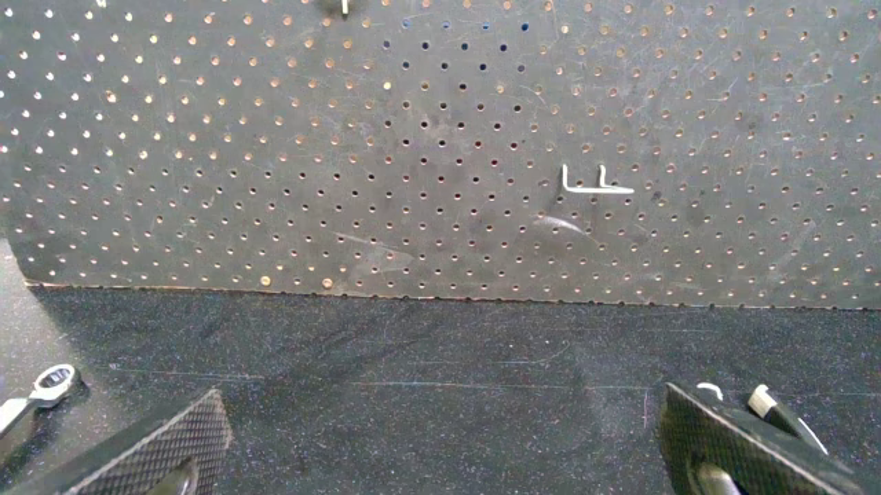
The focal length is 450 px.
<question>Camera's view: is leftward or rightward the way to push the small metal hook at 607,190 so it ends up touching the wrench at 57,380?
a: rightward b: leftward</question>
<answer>b</answer>
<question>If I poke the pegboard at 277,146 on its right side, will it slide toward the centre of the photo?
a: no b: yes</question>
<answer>a</answer>
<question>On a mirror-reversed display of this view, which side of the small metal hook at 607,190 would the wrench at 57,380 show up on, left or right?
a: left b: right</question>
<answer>b</answer>
